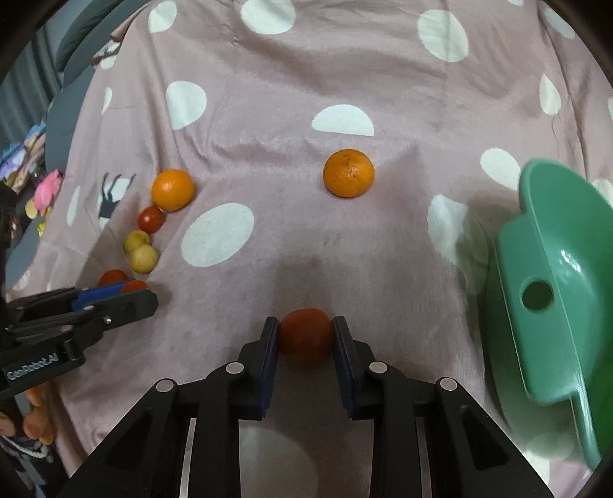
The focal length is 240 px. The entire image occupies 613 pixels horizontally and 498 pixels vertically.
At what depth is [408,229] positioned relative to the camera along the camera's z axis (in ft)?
0.45

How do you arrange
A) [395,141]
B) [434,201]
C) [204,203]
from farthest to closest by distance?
[204,203], [395,141], [434,201]

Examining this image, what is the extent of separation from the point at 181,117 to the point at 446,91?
30.6 cm

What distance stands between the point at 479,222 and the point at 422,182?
0.05m

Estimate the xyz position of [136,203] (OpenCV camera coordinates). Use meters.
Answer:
(-0.173, -0.061, 0.192)

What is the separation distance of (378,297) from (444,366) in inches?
2.24

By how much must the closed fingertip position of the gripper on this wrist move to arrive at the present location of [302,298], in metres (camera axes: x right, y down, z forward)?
(-0.003, -0.015, 0.011)

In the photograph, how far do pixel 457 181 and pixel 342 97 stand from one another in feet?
0.52

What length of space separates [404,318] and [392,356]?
0.066 ft

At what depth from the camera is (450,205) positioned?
5.03 inches

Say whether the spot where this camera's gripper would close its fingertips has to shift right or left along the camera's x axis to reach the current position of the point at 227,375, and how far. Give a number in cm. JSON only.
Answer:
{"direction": "left", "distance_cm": 2.7}

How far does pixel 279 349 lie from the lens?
0.11 m

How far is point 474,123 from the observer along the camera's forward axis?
19.2cm

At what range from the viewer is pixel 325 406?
0.10 metres

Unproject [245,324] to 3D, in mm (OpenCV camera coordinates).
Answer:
(-36, 37, 135)

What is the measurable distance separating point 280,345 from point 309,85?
0.862 feet

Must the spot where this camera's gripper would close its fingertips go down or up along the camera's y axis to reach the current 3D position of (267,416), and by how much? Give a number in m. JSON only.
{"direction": "down", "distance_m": 0.042}

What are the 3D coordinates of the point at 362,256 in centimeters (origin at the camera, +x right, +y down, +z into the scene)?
(3.7, -0.4, 14.9)

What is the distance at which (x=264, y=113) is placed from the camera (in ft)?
0.72

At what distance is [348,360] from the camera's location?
0.268 feet

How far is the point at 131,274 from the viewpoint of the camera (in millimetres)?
170

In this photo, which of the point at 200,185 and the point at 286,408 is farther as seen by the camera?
the point at 200,185

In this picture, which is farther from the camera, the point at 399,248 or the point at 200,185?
the point at 200,185

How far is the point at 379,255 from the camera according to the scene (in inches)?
5.69

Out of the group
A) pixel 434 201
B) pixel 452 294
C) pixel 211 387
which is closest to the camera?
pixel 211 387

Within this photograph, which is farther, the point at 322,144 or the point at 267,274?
the point at 322,144

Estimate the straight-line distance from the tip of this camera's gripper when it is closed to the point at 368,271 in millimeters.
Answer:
51
